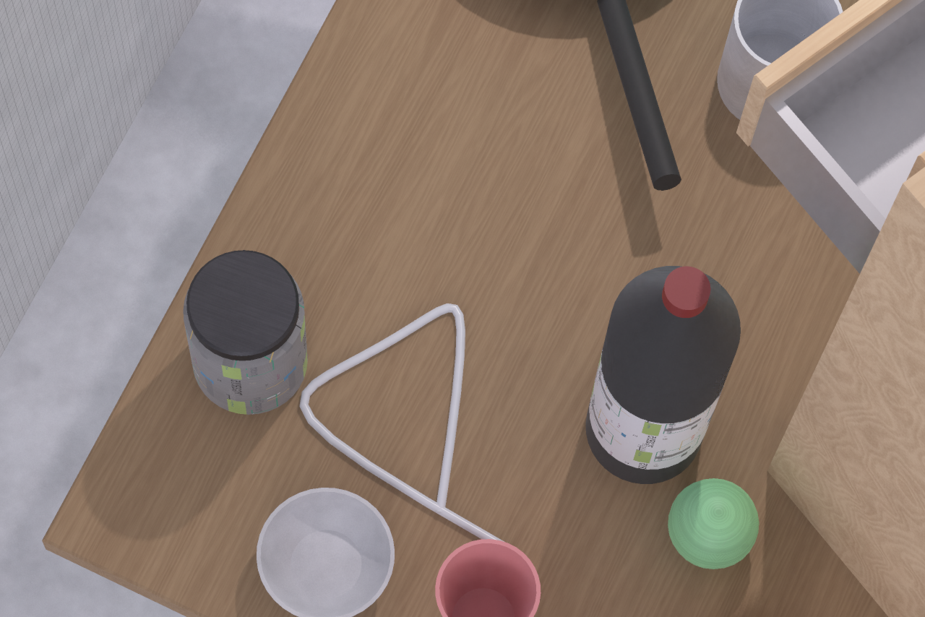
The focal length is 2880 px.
The photo places the jar seen at (x=246, y=331) at a depth of 202 centimeters.
Of the bottle seen at (x=661, y=373) and the spot at (x=310, y=223), the lower depth value goes to the bottle seen at (x=661, y=373).
In the real scene, the bottle seen at (x=661, y=373) and the jar seen at (x=246, y=331) are separated by 31 centimeters, point to point.
